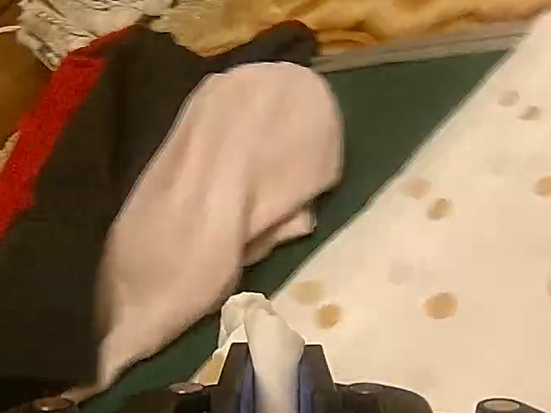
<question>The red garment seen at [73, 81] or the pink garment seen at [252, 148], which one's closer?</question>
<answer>The pink garment</answer>
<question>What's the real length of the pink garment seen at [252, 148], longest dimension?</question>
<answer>20.8cm</answer>
